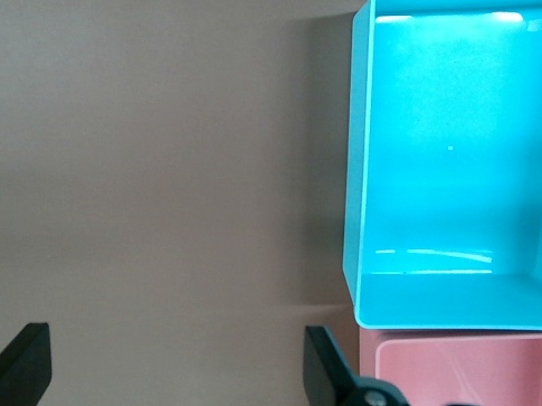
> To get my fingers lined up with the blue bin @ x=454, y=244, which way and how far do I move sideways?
right 29.8 centimeters
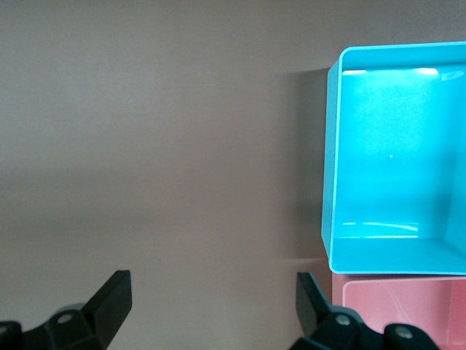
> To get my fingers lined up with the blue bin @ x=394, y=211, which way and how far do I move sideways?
right 29.7 centimeters
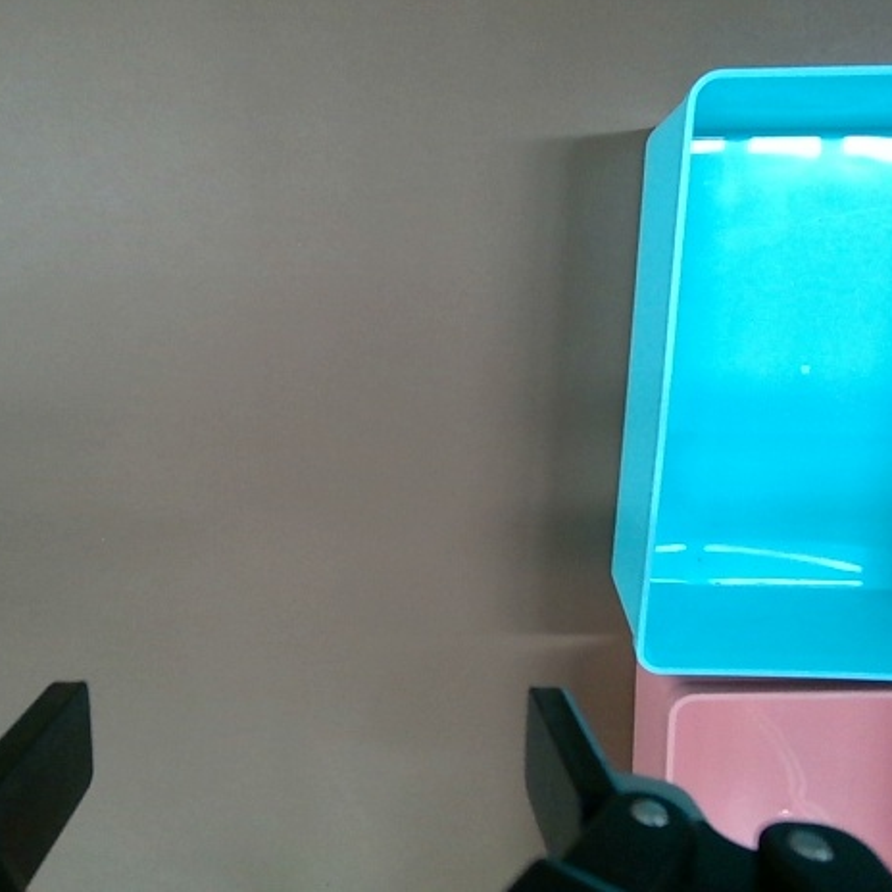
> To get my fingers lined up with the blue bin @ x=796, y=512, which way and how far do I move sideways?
right 30.4 centimeters
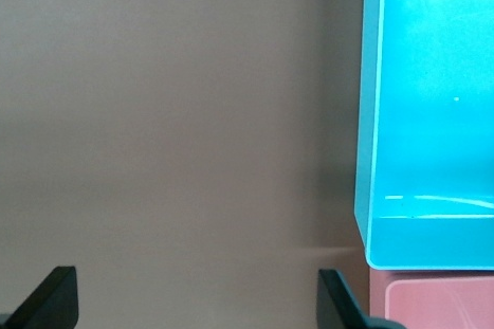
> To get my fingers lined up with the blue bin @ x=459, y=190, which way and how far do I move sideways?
right 29.8 centimeters
